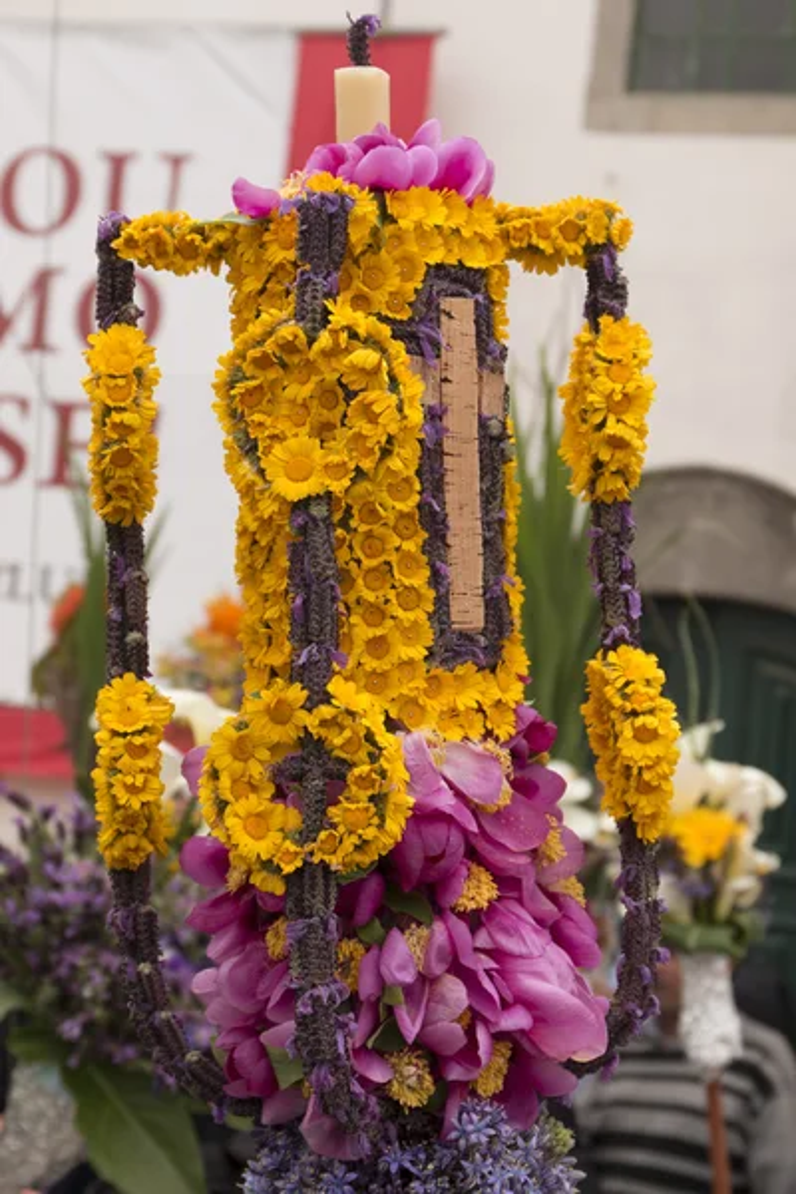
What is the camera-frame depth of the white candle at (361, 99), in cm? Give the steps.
Opposite edges: (350, 66), (350, 141)
Real size across the line of sight ≈ 4.7 cm
Size in the image = 141 − 66 = 75 px
Focal length ≈ 4240 px
Distance from the camera = focal length × real size ÷ size in the image = 4240 × 4.7 ÷ 75 = 265.7 cm
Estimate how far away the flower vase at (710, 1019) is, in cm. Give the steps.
Opposite edges: (710, 953), (710, 1072)
Real size across the line of sight ≈ 10.1 cm
Size in the image = 1072 − 953 = 119 px
Distance from the camera = focal length × real size ÷ size in the image = 4240 × 10.1 ÷ 119 = 359.9 cm
